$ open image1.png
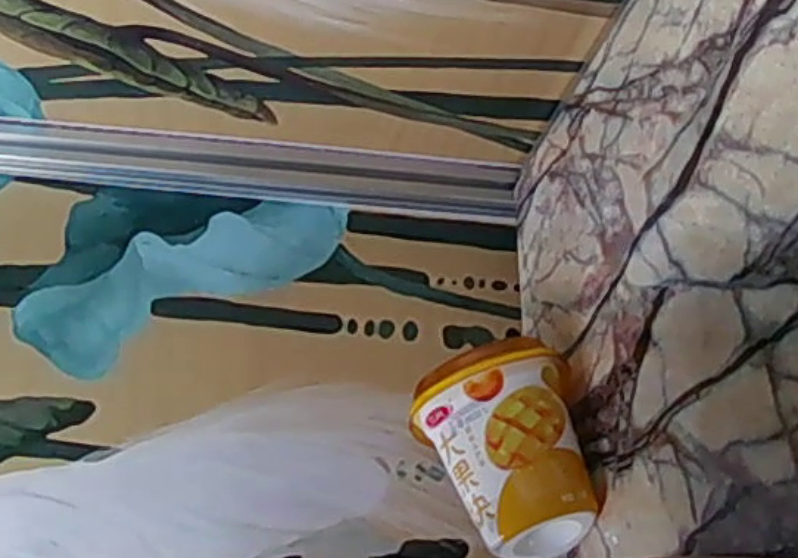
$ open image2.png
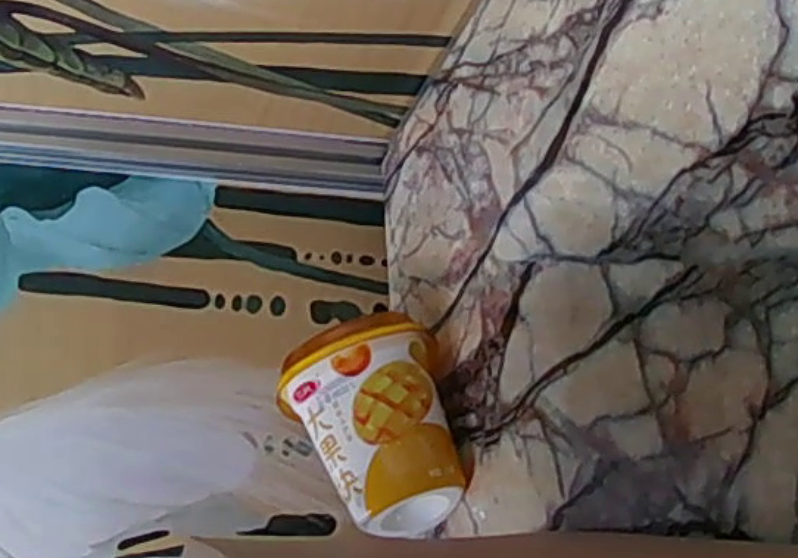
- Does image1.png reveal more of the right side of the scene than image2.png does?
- No.
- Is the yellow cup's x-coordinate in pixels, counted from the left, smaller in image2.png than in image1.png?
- Yes.
